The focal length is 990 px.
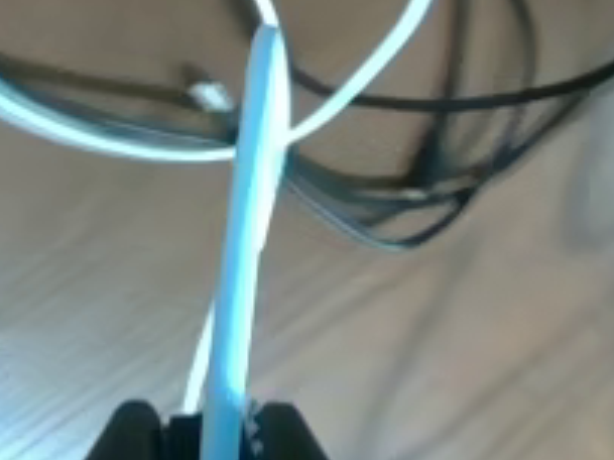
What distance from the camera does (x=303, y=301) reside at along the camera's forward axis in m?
0.363

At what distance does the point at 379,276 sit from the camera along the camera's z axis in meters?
0.380

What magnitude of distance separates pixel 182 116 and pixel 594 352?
0.726 ft

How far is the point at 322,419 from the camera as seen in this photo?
370mm

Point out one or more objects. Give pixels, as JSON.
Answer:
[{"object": "white cable", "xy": [243, 216]}]

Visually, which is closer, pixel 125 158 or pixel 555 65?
pixel 125 158

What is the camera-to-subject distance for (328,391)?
0.371m

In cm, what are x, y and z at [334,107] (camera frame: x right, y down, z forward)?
(0.9, -4.6, 36.2)

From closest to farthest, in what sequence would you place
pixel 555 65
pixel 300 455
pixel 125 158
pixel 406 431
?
pixel 300 455 → pixel 125 158 → pixel 406 431 → pixel 555 65

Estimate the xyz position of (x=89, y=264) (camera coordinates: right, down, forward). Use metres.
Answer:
(-0.071, 0.011, 0.316)

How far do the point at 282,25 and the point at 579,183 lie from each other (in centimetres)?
16.1

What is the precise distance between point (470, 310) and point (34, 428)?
0.180 m

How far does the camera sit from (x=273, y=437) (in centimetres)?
8.7

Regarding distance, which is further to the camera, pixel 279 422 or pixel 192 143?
pixel 192 143

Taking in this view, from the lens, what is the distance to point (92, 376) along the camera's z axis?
320 millimetres

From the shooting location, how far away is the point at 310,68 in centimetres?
35.7

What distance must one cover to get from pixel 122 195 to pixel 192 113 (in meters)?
0.037

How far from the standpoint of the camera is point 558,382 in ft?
1.432
